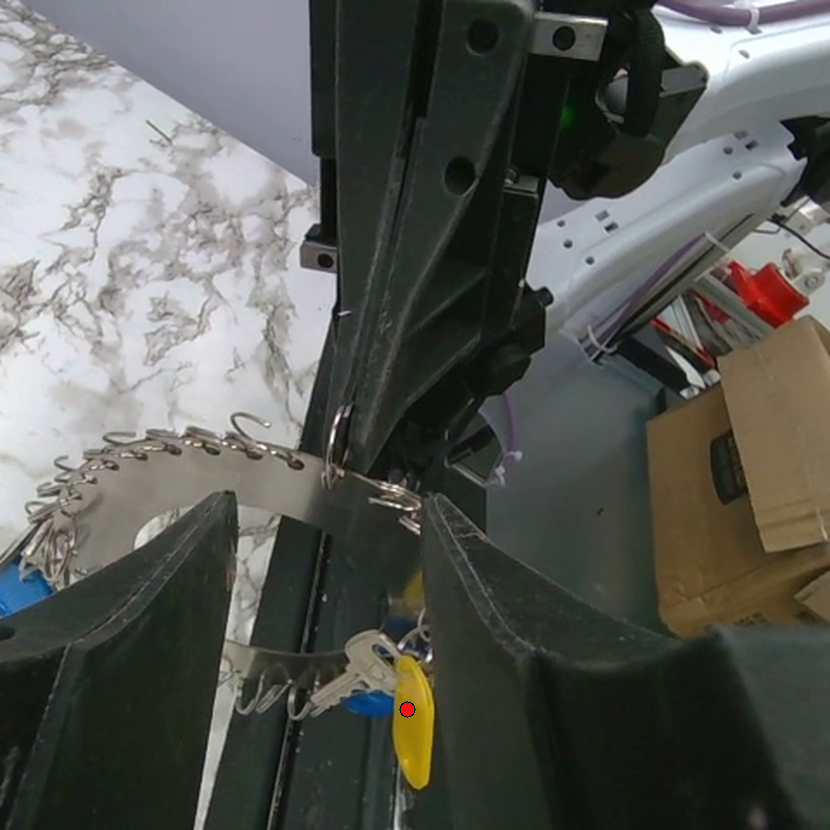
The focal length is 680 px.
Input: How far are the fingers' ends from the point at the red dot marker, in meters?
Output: 0.090 meters
